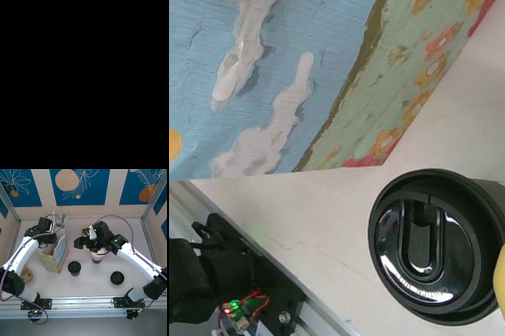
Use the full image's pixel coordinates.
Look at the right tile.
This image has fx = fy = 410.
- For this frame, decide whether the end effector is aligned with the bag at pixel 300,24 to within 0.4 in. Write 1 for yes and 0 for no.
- 0
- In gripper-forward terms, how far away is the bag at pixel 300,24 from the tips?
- around 14.1 cm
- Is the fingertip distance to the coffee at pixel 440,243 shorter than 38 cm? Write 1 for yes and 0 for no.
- 1
